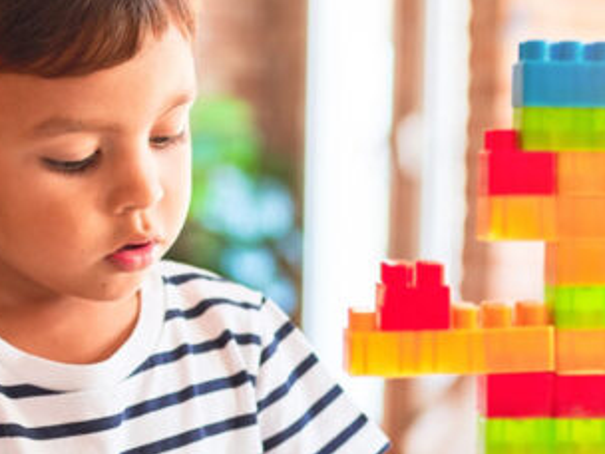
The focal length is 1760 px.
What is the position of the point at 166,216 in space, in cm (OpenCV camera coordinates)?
(-6, 0, 83)

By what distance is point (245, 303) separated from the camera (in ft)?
3.36

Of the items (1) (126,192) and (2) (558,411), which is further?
(1) (126,192)

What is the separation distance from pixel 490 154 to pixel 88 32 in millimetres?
224

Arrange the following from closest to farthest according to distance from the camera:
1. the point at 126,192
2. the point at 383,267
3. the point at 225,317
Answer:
the point at 383,267 < the point at 126,192 < the point at 225,317

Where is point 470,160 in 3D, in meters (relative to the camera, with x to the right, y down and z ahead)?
(0.51, -0.20, 5.33)

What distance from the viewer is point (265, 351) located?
1.01 m

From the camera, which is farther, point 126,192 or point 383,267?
point 126,192

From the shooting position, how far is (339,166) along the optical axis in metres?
6.91

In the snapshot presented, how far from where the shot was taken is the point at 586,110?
660mm

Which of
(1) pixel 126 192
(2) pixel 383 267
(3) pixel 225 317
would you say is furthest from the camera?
(3) pixel 225 317

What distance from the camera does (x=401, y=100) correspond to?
6007mm

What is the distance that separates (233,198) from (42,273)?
19.5 feet

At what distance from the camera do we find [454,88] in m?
5.81

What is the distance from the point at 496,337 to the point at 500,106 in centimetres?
448

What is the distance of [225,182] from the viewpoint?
22.2ft

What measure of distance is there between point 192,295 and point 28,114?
8.7 inches

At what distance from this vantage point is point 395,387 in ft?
18.7

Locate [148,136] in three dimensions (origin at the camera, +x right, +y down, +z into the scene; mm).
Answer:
(-70, -41, 816)

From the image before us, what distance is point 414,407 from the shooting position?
5.82 metres

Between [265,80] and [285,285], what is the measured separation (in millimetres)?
990

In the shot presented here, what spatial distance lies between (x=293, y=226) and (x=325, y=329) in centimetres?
45

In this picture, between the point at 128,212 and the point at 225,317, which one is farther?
the point at 225,317
